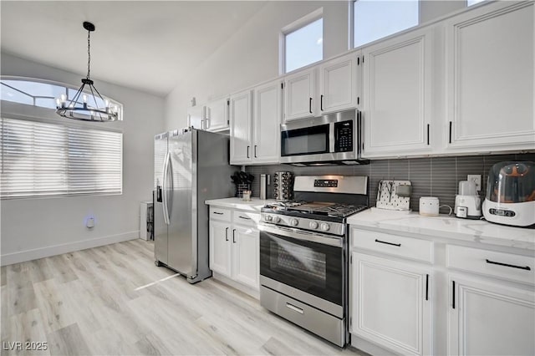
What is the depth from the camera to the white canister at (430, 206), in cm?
169.9
